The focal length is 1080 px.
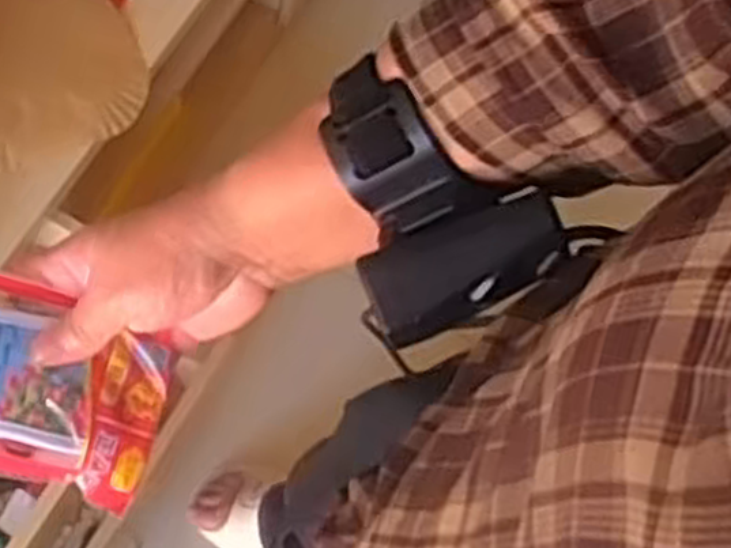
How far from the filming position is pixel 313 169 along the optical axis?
41.2cm

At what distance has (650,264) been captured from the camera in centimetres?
26.5

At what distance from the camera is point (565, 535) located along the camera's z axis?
0.865 ft

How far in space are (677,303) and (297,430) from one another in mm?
1076

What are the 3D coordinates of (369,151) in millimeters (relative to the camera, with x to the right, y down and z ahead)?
(0, -44, 400)

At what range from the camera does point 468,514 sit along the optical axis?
12.71 inches

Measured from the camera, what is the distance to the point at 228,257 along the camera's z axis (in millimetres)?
428

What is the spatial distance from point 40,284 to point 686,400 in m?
0.30

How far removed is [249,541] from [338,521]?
2.751 ft

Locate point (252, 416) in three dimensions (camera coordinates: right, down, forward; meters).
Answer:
(-0.134, 0.165, 1.275)

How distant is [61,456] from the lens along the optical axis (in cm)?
45.2

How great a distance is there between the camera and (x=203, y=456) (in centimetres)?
126.0

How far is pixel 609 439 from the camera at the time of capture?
253 mm

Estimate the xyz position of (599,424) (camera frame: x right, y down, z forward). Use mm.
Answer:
(47, 32, 258)

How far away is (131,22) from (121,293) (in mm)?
722

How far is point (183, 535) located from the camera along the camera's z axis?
1.27 meters

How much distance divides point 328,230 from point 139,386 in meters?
0.12

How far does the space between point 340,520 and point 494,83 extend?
189mm

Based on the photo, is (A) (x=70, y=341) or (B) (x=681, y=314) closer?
(B) (x=681, y=314)
